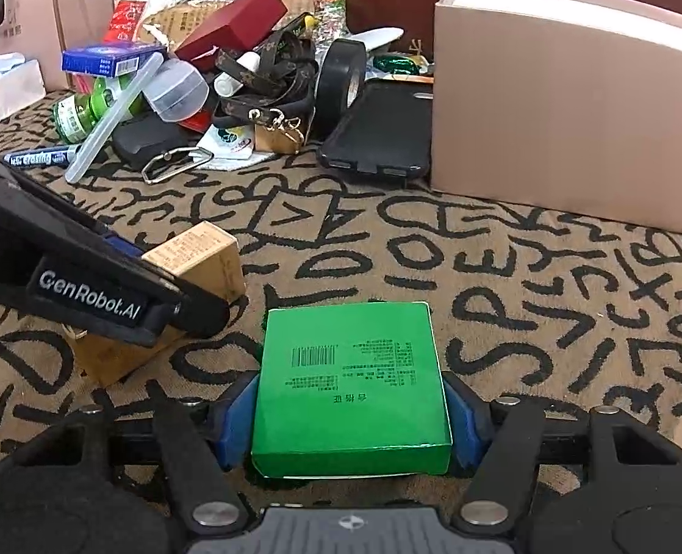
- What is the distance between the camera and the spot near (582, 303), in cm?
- 19.6 cm
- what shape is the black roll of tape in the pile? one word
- Round
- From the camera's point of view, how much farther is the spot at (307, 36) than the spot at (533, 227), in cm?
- 11.8 cm
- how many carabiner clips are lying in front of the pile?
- There is one carabiner clip.
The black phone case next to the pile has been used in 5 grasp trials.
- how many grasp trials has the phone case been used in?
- 5 grasp trials
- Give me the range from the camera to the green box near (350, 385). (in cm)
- 12.4 cm
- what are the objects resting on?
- Brown fabric with black letters
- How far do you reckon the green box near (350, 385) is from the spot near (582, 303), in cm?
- 13.4 cm
